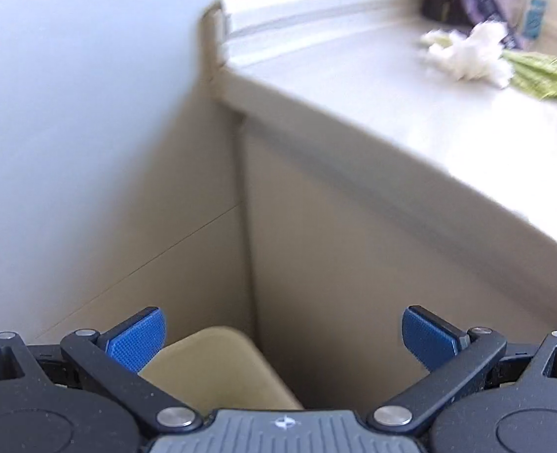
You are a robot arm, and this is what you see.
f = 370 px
- distance from camera to pixel (127, 294), in centimetres? Just the number.
= 38.3
- Depth reading at pixel (177, 154), in centimetres? Just the number.
= 33.7
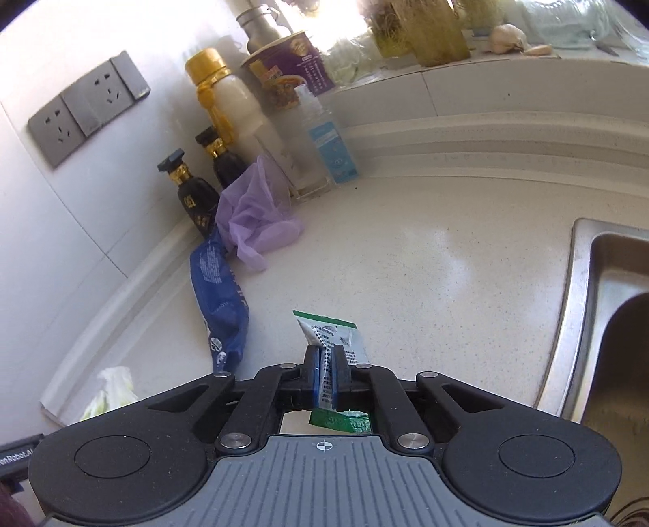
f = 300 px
- distance from camera to pixel (178, 199), in centimetres? Just the number.
= 39.5
- Depth reading at pixel (281, 347), in centimetres? Just the number.
= 22.8
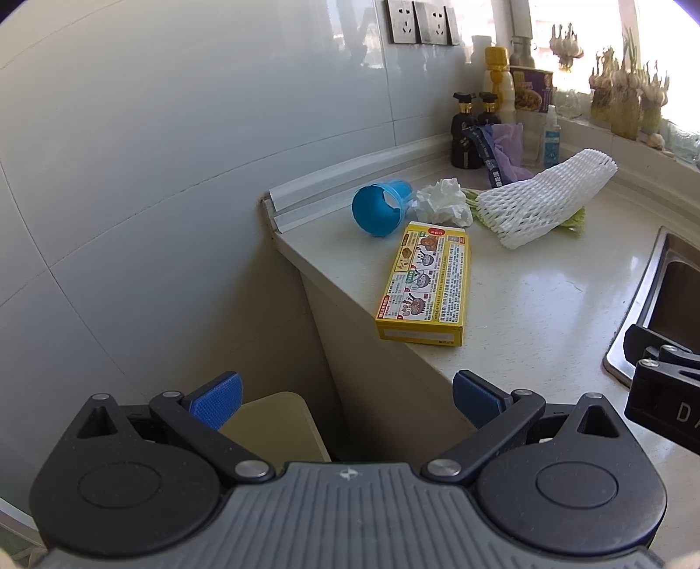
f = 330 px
- distance from camera to pixel (157, 406), in centimetres? Just the number.
= 8.0
- Depth reading at pixel (484, 348), in centimetres? Just the number.
= 25.0
